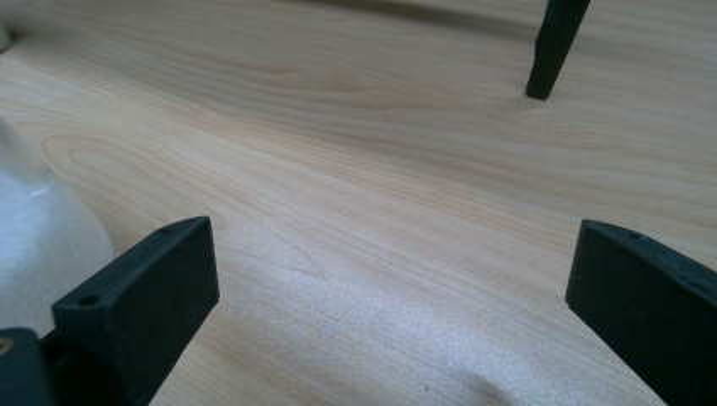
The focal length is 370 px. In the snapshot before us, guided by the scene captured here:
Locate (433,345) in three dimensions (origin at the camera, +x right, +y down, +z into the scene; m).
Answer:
(0.027, 0.051, 0.130)

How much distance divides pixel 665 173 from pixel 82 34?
441mm

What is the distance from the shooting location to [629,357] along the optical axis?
75 millimetres

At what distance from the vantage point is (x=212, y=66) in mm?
270

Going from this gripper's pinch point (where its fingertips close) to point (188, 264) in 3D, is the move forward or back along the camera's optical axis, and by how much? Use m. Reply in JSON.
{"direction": "back", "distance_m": 0.034}

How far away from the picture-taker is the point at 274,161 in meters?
0.198

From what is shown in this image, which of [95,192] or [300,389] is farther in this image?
[95,192]

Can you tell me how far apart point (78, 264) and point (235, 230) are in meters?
0.059

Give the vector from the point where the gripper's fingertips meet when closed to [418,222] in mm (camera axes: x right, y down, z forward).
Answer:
(19, 3, 57)

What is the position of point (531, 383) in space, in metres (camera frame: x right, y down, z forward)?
(0.058, 0.060, 0.122)

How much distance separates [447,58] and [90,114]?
25.2cm

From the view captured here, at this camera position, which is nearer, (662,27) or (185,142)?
(185,142)

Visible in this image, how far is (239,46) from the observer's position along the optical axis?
0.962ft

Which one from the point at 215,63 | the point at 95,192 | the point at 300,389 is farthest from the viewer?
the point at 215,63

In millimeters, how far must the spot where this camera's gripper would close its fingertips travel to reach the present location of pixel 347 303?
45

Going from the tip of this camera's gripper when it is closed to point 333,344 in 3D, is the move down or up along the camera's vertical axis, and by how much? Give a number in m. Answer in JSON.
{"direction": "down", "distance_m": 0.044}

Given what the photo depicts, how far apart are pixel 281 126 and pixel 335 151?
4.1cm

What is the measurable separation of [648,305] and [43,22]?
1.559ft

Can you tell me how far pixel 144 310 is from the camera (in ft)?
0.209

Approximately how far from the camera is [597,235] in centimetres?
8.1

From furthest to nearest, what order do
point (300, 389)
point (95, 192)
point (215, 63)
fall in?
1. point (215, 63)
2. point (95, 192)
3. point (300, 389)

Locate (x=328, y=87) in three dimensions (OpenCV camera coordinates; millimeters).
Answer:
(-20, -79, 252)

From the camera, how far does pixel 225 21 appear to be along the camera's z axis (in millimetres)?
334

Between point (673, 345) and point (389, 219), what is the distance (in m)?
0.115

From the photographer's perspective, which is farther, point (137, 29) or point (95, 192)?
point (137, 29)

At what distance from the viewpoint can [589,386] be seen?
0.398 ft

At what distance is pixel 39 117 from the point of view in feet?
0.750
